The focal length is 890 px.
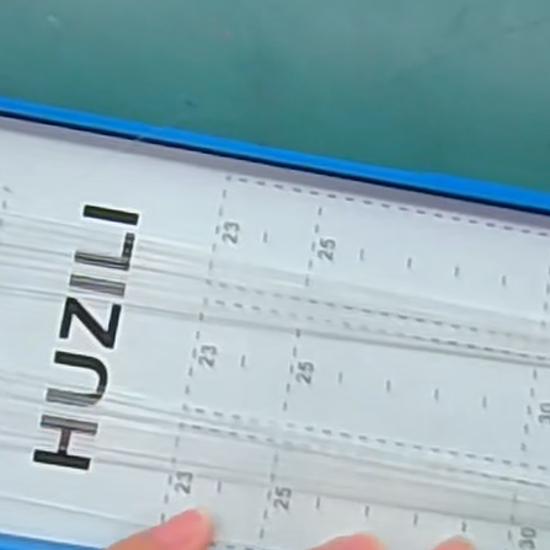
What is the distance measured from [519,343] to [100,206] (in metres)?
0.09

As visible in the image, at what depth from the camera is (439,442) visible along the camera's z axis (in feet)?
0.60

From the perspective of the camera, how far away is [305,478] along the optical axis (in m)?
0.18

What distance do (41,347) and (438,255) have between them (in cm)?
8.3

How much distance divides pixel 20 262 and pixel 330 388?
6.8cm

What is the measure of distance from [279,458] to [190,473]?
18 mm

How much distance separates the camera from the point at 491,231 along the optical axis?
0.599 feet

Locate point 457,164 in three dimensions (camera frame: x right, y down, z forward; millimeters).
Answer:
(41, -25, 194)

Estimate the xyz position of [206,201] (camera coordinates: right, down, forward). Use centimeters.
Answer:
(-1.4, -1.5, 18.4)

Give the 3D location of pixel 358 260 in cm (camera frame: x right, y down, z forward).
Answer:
(1.8, -0.3, 18.4)

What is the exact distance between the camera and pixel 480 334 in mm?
182

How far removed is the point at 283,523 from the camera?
183mm

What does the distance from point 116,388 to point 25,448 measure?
2.1 centimetres

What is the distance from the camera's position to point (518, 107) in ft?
0.64

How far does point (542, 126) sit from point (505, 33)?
0.02 metres

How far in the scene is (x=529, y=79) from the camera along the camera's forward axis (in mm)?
196

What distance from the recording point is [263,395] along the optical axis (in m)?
0.18

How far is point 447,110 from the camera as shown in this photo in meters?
0.20
